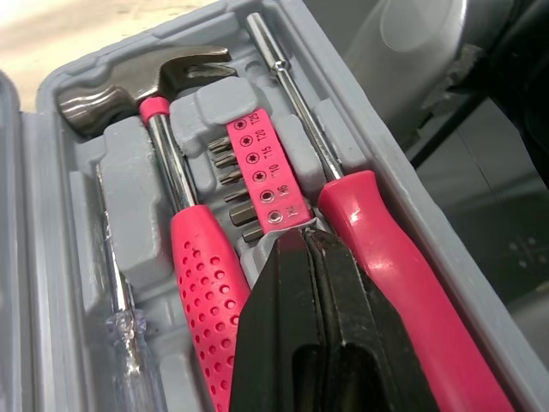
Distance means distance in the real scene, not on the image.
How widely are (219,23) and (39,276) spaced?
0.116 metres

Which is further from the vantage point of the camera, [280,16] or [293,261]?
[280,16]

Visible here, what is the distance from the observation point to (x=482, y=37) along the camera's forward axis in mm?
211

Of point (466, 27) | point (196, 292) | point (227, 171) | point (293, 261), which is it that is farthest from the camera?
point (466, 27)

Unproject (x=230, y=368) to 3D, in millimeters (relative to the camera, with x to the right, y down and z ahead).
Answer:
(-12, 42, 88)

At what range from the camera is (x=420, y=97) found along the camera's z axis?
9.49 inches

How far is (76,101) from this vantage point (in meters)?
0.130

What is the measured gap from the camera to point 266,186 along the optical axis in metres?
0.107

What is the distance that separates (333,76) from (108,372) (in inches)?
4.58

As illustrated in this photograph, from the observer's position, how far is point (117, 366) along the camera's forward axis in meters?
0.095

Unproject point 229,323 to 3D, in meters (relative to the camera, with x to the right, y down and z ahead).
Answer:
(-0.013, 0.032, 0.092)

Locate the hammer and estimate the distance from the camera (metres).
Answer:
(167, 176), 0.116 metres

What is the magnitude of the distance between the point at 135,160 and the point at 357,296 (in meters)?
0.090

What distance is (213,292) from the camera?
0.096m

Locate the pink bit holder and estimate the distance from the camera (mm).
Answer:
(256, 167), 110 mm

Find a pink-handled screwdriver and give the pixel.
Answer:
[395, 258]

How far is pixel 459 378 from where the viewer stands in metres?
0.076

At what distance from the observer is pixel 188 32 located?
0.459ft

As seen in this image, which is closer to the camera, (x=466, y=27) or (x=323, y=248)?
(x=323, y=248)

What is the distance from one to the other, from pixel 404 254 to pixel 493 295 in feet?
0.081
